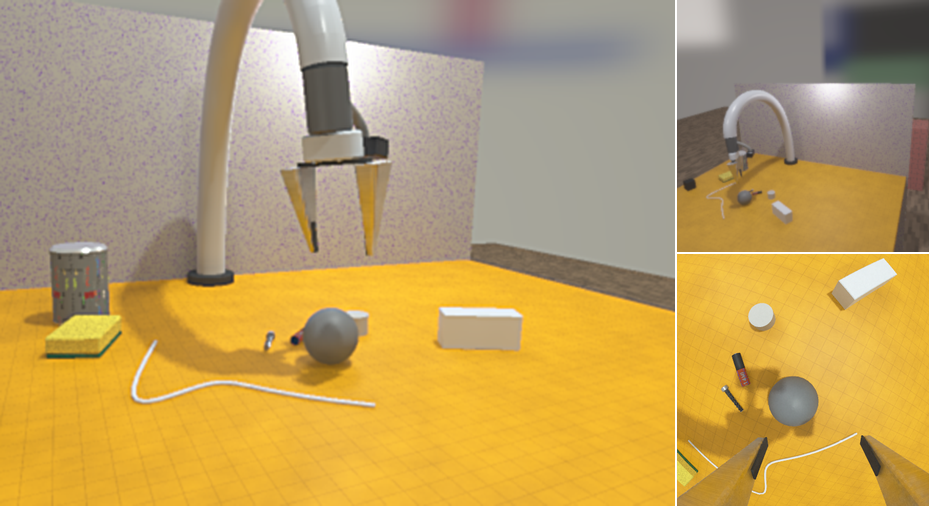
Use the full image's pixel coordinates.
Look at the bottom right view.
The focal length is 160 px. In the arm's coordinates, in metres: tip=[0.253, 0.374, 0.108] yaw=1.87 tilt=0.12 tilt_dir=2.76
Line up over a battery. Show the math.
Battery: at (740, 369)
Spot straight below the gripper: (807, 412)
Offset right in the picture ~ -0.093 m
Offset up in the picture ~ 0.051 m
Picture right, in the arm's axes = (cos(yaw), sin(yaw)) = (cos(1.87), sin(1.87)) = (-0.295, 0.956)
Picture up, in the arm's axes = (-sin(yaw), cos(yaw)) = (-0.956, -0.295)
Move = offset right * picture right + offset up * picture up = -0.093 * (-0.295, 0.956) + 0.051 * (-0.956, -0.295) = (-0.021, -0.104) m
New position = tip + move = (0.253, 0.374) + (-0.021, -0.104) = (0.232, 0.270) m
Distance to move = sqrt((-0.021)**2 + (-0.104)**2) = 0.106 m
Lined up already (within 0.02 m)? 0.106 >= 0.02, so no
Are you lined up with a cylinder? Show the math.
Cylinder: at (762, 316)
Spot straight below the gripper: (807, 412)
Offset right in the picture ~ -0.057 m
Offset up in the picture ~ 0.123 m
Picture right, in the arm's axes = (cos(yaw), sin(yaw)) = (cos(1.87), sin(1.87)) = (-0.295, 0.956)
Picture up, in the arm's axes = (-sin(yaw), cos(yaw)) = (-0.956, -0.295)
Move = offset right * picture right + offset up * picture up = -0.057 * (-0.295, 0.956) + 0.123 * (-0.956, -0.295) = (-0.101, -0.091) m
New position = tip + move = (0.253, 0.374) + (-0.101, -0.091) = (0.152, 0.283) m
Distance to move = sqrt((-0.101)**2 + (-0.091)**2) = 0.136 m
Lined up (within 0.02 m)? 0.136 >= 0.02, so no
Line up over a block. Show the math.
Block: at (862, 283)
Spot straight below the gripper: (807, 412)
Offset right in the picture ~ 0.081 m
Offset up in the picture ~ 0.172 m
Picture right, in the arm's axes = (cos(yaw), sin(yaw)) = (cos(1.87), sin(1.87)) = (-0.295, 0.956)
Picture up, in the arm's axes = (-sin(yaw), cos(yaw)) = (-0.956, -0.295)
Move = offset right * picture right + offset up * picture up = 0.081 * (-0.295, 0.956) + 0.172 * (-0.956, -0.295) = (-0.188, 0.027) m
New position = tip + move = (0.253, 0.374) + (-0.188, 0.027) = (0.065, 0.401) m
Distance to move = sqrt((-0.188)**2 + 0.027**2) = 0.190 m
Lined up already (within 0.02 m)? 0.190 >= 0.02, so no
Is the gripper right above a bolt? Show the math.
Bolt: at (731, 397)
Spot straight below the gripper: (807, 412)
Offset right in the picture ~ -0.114 m
Offset up in the picture ~ 0.009 m
Picture right, in the arm's axes = (cos(yaw), sin(yaw)) = (cos(1.87), sin(1.87)) = (-0.295, 0.956)
Picture up, in the arm's axes = (-sin(yaw), cos(yaw)) = (-0.956, -0.295)
Move = offset right * picture right + offset up * picture up = -0.114 * (-0.295, 0.956) + 0.009 * (-0.956, -0.295) = (0.025, -0.112) m
New position = tip + move = (0.253, 0.374) + (0.025, -0.112) = (0.278, 0.262) m
Distance to move = sqrt(0.025**2 + (-0.112)**2) = 0.115 m
Lined up (within 0.02 m)? 0.115 >= 0.02, so no
